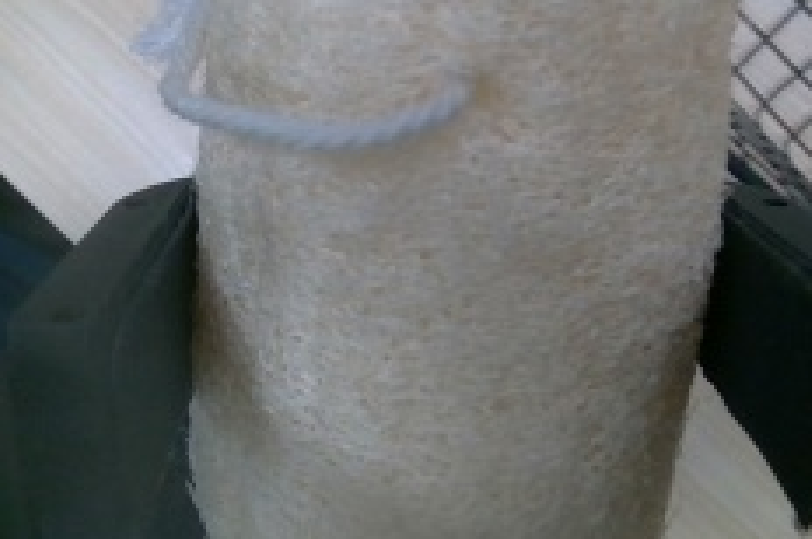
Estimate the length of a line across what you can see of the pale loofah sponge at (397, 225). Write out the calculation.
Actual span: about 5.6 cm
Endpoints: (201, 225), (719, 225)
Apparent span = 719 - 201 = 518 px
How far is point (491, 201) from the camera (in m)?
0.070
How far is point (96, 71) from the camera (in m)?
0.289
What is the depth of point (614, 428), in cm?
7.9
